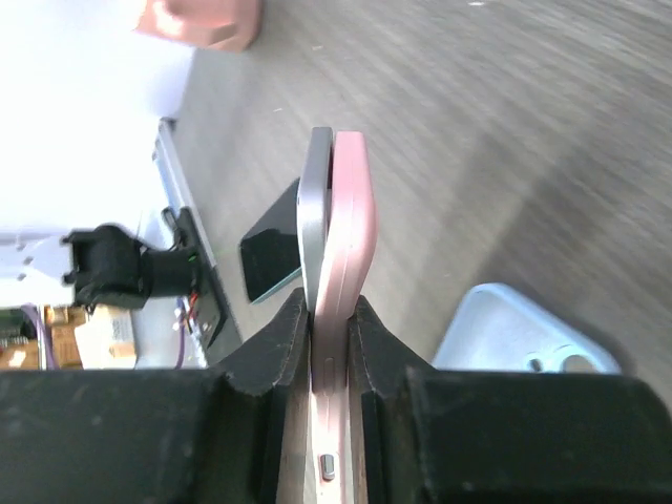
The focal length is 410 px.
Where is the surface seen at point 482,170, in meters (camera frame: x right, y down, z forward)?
(0.076, -0.042, 0.215)

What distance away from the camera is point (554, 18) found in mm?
185

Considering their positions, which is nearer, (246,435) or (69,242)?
(246,435)

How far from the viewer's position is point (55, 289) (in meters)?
0.416

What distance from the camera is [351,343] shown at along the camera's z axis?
9.6 cm

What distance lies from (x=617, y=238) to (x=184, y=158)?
0.582 meters

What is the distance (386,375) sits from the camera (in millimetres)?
75

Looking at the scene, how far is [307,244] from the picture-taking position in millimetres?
110

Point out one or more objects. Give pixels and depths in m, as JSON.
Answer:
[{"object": "pink case", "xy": [350, 210], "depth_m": 0.105}, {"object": "grey phone", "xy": [313, 200], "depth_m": 0.107}]

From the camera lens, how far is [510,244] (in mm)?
203

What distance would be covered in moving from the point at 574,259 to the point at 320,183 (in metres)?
0.130

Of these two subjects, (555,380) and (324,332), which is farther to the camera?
(324,332)

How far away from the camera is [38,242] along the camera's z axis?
0.429 metres

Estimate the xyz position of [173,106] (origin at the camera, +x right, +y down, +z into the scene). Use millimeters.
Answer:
(-275, -243, 686)

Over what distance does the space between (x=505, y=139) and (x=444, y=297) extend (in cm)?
9.1

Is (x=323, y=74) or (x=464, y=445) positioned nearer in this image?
(x=464, y=445)

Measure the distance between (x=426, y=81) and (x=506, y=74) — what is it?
2.10 inches

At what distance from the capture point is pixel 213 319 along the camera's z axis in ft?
1.609
